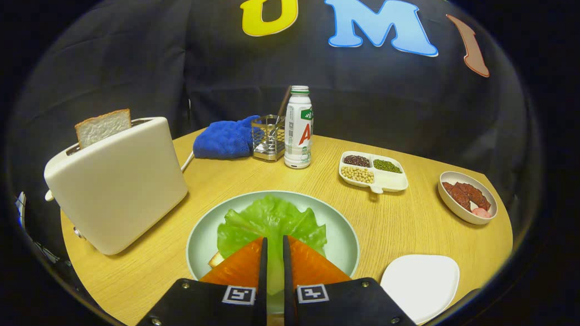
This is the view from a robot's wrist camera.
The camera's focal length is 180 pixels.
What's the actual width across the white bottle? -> approximately 5.9 centimeters
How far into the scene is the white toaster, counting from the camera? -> approximately 17.3 centimeters
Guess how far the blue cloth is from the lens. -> approximately 43.3 centimeters
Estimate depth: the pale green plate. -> approximately 19.1 centimeters
